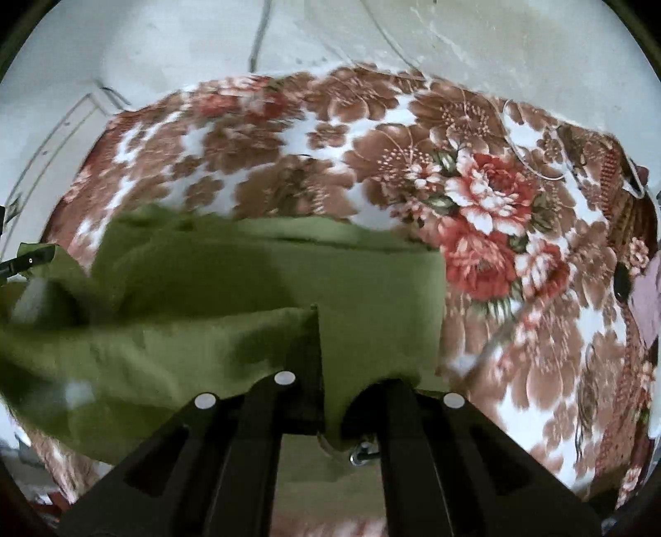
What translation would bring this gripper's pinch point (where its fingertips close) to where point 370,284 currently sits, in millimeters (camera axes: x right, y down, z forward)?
(46, -16, 172)

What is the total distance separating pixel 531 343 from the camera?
0.881ft

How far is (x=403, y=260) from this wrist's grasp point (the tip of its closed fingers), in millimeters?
208

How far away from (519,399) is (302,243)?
0.37 meters

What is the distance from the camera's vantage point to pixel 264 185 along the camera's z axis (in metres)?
0.41

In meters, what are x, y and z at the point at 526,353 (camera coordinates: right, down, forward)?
(0.277, 0.122, 0.265)

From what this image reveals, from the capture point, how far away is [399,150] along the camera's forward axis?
1.330ft

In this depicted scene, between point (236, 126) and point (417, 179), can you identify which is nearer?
point (417, 179)

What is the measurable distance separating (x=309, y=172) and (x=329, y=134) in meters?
0.09

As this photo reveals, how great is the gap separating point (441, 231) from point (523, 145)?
303mm

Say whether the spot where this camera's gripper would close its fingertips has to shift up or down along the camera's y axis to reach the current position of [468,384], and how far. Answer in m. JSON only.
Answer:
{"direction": "down", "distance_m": 0.110}

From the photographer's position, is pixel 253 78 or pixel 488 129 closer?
pixel 488 129

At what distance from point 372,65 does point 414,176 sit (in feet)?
0.99

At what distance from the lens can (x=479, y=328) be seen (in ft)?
0.95

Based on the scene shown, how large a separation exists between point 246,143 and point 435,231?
39.4 centimetres

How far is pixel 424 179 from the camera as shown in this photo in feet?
1.29

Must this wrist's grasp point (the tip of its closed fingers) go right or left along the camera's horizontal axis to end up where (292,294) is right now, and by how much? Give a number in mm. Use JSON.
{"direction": "left", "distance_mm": 45}

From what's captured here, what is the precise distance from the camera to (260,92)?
0.49 meters

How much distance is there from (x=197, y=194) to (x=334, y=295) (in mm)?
331

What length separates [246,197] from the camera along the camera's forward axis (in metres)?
0.40

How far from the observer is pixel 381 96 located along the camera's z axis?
42.6 centimetres

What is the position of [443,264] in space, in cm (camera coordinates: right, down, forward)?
(15.1, -0.5, 31.8)

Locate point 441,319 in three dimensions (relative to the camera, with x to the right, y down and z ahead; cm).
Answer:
(13.5, 6.4, 28.8)

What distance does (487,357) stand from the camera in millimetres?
273

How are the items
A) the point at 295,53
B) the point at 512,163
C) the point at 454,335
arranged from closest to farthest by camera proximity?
the point at 454,335, the point at 512,163, the point at 295,53

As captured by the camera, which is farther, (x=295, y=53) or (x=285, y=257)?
(x=295, y=53)

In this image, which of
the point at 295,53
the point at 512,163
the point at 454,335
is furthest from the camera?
the point at 295,53
